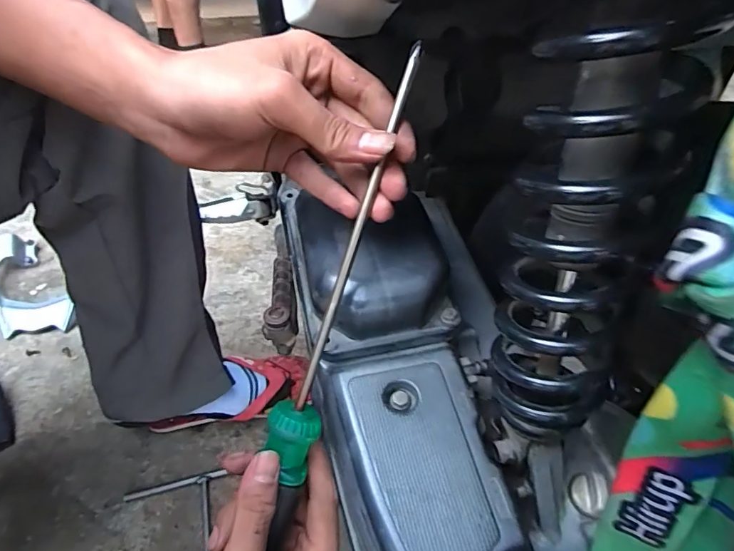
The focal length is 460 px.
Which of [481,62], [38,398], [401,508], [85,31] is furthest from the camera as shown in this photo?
[38,398]

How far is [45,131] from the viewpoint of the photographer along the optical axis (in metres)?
0.352

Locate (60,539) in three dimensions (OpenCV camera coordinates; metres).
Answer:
(-0.368, 0.317, 0.513)

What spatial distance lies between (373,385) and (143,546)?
450 mm

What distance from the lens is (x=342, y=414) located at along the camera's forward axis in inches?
9.81

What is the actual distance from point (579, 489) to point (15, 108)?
457mm

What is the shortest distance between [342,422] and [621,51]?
7.78 inches

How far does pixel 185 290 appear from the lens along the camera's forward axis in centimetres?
49.6

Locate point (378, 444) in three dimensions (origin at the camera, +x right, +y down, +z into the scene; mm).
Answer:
(5, 88, 236)

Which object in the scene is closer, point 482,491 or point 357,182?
point 482,491

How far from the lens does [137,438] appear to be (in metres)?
0.612

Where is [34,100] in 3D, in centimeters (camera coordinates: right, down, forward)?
(-24.9, -13.0, 33.9)

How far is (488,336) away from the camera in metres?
0.329

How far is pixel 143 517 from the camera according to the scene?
21.01 inches

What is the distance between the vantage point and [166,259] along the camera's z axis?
1.550ft

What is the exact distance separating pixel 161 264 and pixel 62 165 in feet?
0.451

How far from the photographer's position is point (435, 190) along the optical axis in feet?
1.319

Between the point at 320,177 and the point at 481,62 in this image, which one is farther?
the point at 481,62

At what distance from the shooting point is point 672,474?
0.376 feet

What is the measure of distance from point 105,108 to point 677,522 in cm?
29.4

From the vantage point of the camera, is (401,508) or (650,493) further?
(401,508)

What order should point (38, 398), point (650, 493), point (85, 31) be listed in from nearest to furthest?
point (650, 493) → point (85, 31) → point (38, 398)

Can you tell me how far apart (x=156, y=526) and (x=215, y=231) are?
0.581 metres
